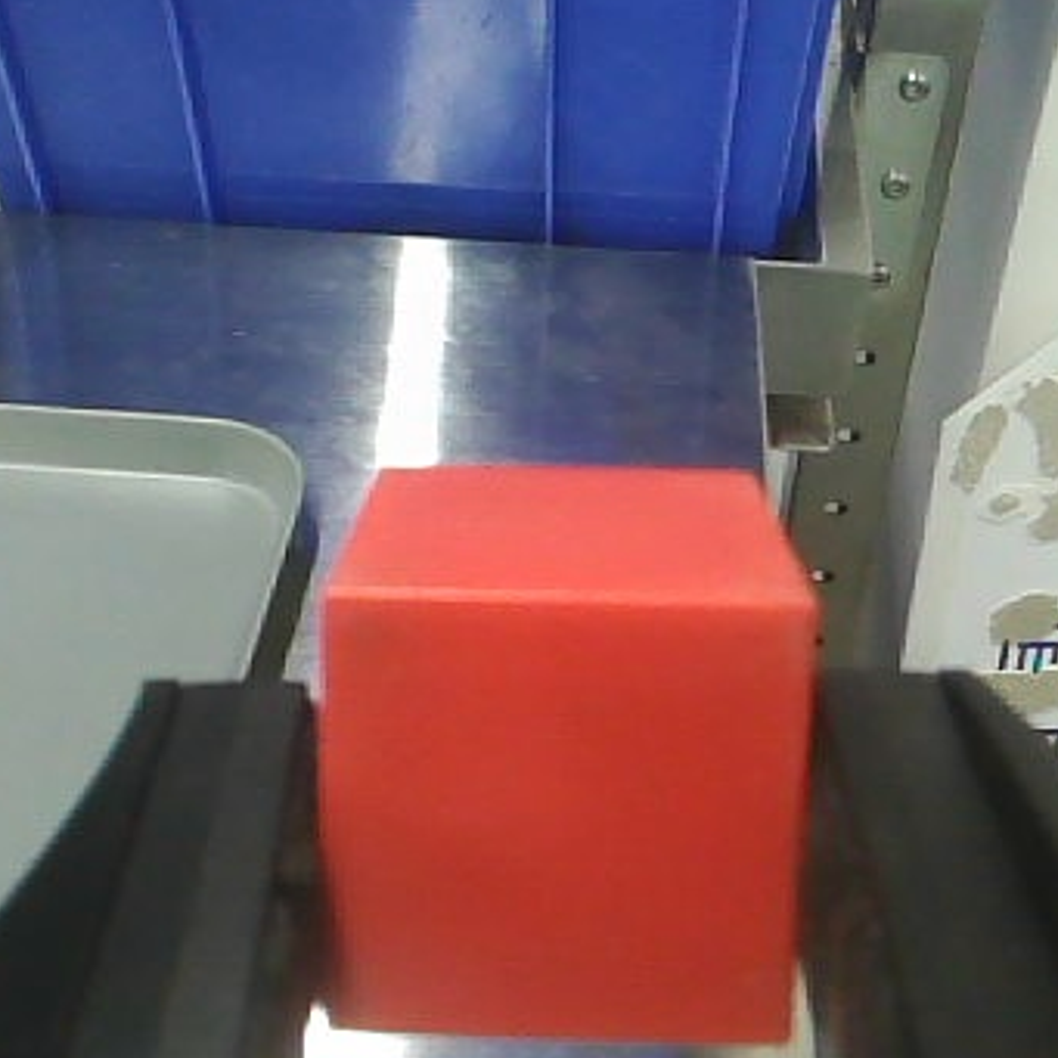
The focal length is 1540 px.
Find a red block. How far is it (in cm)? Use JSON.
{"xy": [566, 650], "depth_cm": 10.0}
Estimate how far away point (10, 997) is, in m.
0.080
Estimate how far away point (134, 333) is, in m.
0.520
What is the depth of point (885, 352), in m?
0.749
